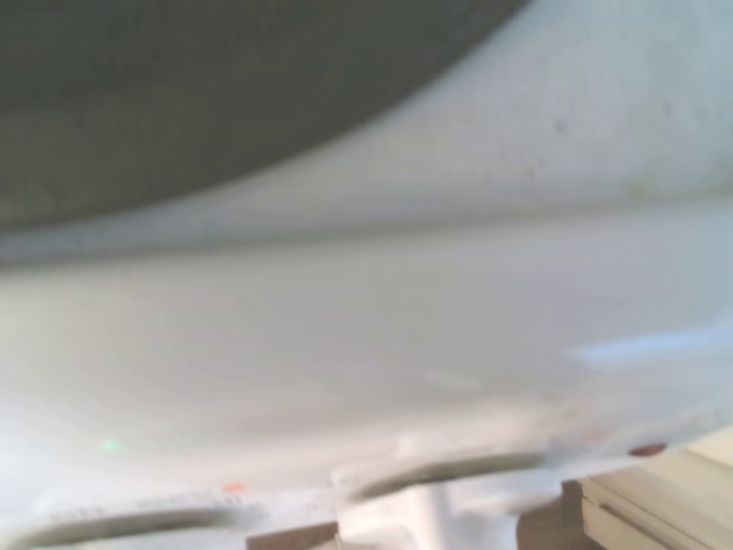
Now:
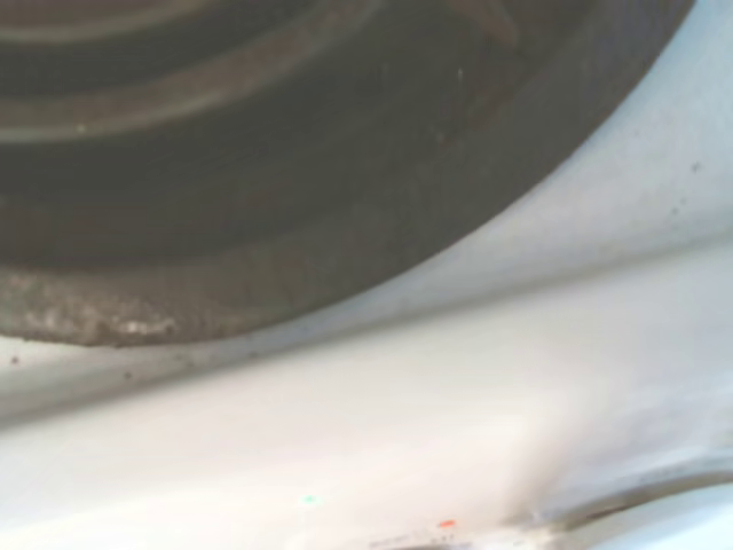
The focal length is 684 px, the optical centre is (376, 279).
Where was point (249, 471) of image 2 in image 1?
out of view
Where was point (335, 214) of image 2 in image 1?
[131, 98]
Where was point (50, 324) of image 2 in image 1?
out of view
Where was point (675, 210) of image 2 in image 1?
[528, 169]
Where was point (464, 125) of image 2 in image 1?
[312, 20]
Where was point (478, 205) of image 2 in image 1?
[315, 122]
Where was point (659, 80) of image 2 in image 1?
[537, 19]
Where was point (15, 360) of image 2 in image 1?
out of view
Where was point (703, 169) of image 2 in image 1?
[565, 129]
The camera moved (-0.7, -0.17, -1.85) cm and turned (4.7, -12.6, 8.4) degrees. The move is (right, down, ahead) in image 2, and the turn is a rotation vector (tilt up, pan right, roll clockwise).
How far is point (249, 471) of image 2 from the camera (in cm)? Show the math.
In image 1: out of view, so can't triangulate
Depth by eye ≈ 11.2 cm
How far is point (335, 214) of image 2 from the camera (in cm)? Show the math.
In image 1: (131, 98)
Lens distortion: small
Without the rotation = (131, 98) rotated by (-4.7, 12.6, -8.4) degrees = (275, 189)
Disparity in x = 275 − 335 = -60 px
Pixels from centre = 275 − 376 = -101 px
Depth = (focal length × move right − pixels from centre × move ahead) / disparity = (684 × (-0.7) − (-101) × (-1.85)) / (-60) = (-478.8 − 186.85) / (-60) = -665.65 / (-60) = 11.1 cm
